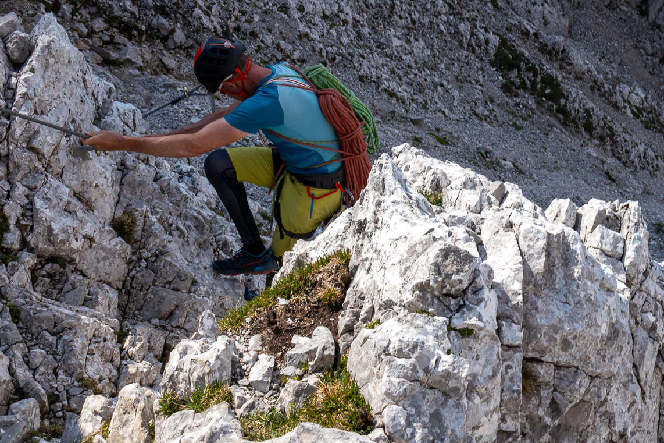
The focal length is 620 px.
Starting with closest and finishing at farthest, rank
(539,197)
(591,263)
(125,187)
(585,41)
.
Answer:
(591,263) < (125,187) < (539,197) < (585,41)

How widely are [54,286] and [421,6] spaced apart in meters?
38.2

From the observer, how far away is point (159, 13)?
32586 millimetres

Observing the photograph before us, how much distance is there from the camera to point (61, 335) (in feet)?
35.4

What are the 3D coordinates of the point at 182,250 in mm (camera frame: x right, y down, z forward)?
(-3155, 595, 14144)

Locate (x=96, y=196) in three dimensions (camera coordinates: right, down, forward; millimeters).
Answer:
(-4691, -539, 13463)

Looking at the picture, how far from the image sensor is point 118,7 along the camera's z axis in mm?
31458

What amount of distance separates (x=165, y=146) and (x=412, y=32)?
37.6 m

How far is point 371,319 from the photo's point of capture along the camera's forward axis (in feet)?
24.0

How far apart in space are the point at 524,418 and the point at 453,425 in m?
2.12

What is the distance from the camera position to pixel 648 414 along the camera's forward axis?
950 centimetres

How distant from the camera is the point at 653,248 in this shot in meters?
32.2

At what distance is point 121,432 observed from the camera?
24.1 ft

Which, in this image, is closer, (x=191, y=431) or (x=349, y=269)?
(x=191, y=431)

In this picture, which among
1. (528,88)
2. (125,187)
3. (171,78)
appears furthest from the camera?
(528,88)

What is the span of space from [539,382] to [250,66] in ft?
19.5

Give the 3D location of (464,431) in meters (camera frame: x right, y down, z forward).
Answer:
(1.39, 2.17, 6.39)

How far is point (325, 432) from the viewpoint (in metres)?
5.94

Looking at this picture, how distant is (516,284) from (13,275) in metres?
8.56

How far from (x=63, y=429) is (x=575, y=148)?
43654mm

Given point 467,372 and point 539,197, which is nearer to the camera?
point 467,372

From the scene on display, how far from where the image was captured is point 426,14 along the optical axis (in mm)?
44416
